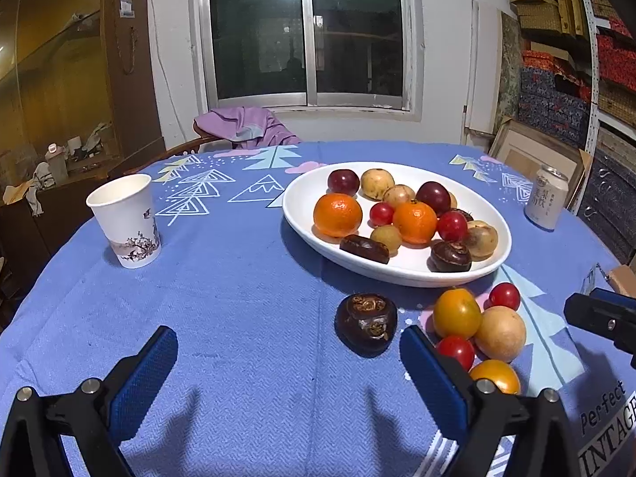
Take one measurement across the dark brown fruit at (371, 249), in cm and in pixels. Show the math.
Actual size ≈ 4.0 cm
Edge pixels: (342, 239), (389, 256)
Size in pixels = √((389 - 342)² + (256 - 239)²) = 50 px
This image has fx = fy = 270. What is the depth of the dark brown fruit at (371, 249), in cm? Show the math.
Depth = focal length · actual size / size in pixels = 270 · 4.0 / 50 = 21.6 cm
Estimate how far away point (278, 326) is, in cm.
19.5
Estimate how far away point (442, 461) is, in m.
0.103
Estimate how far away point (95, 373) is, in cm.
15.3
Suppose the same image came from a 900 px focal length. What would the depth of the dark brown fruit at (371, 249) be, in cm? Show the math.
Depth = focal length · actual size / size in pixels = 900 · 4.0 / 50 = 72.0 cm
